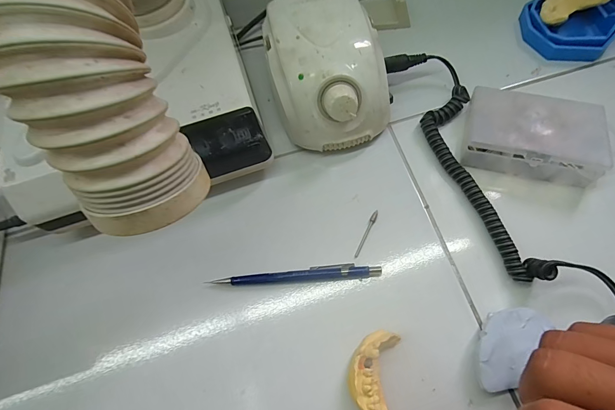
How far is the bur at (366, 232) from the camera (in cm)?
28.5
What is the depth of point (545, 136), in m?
0.282
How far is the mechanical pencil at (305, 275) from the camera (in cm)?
26.8
